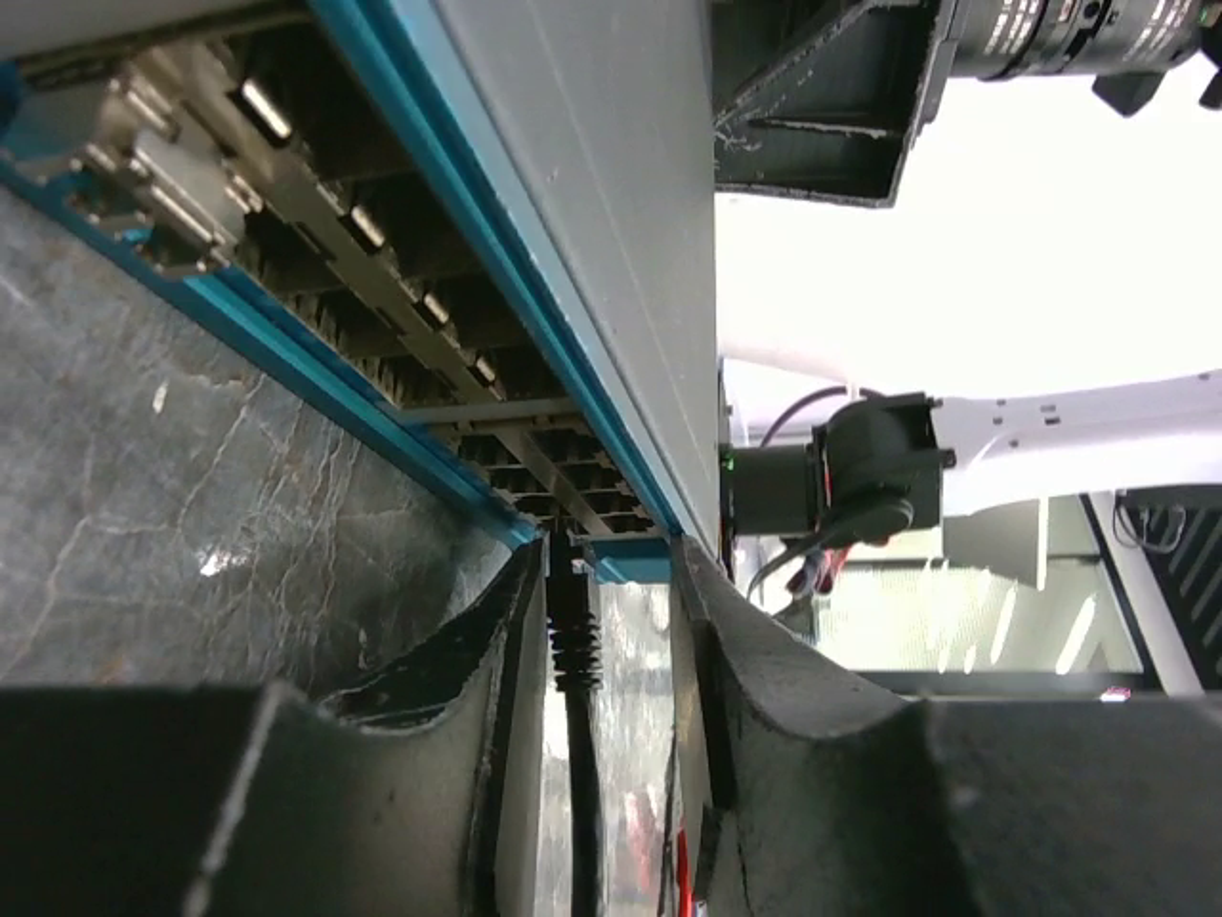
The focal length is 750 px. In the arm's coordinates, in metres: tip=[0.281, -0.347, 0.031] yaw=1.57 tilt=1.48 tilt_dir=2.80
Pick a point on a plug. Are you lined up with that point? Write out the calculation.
Plug: pixel (568, 616)
Where the gripper would land if lowered vertically: (591, 556)
Gap right in the image ≈ -0.007 m
Gap up in the image ≈ -0.013 m
Image right, in the arm's axes = (cos(yaw), sin(yaw)) = (cos(1.57), sin(1.57)) = (0.001, 1.000)
Image up, in the arm's axes = (-sin(yaw), cos(yaw)) = (-1.000, 0.001)
Move = gap right × image right + gap up × image up = -0.007 × (0.001, 1.000) + (-0.013) × (-1.000, 0.001) = (0.013, -0.007) m
Goal = tip + move = (0.281, -0.347) + (0.013, -0.007) = (0.294, -0.354) m
Distance to move = √(0.013² + (-0.007)²) = 0.015 m
Lined up (within 0.02 m)? 0.015 < 0.02, so yes
